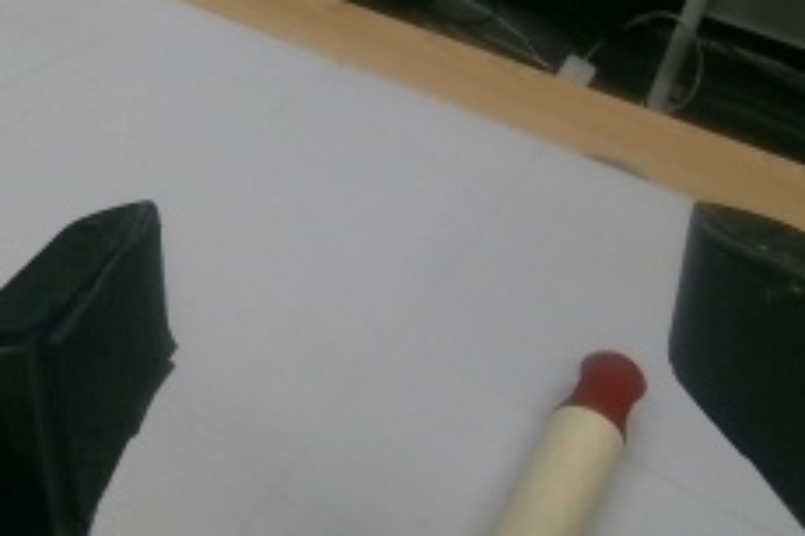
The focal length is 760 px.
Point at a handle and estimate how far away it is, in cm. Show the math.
Pixel: (537, 509)
Edges: (511, 490), (586, 528)
Size in the image = sqrt((586 - 511)^2 + (528 - 490)^2) = 84 px
Actual size: about 2.2 cm
Depth = focal length * actual size / size in the image = 760 * 2.2 / 84 = 19.9 cm
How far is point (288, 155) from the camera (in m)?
0.348
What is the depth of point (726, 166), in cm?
39.3
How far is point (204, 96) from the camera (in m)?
0.381
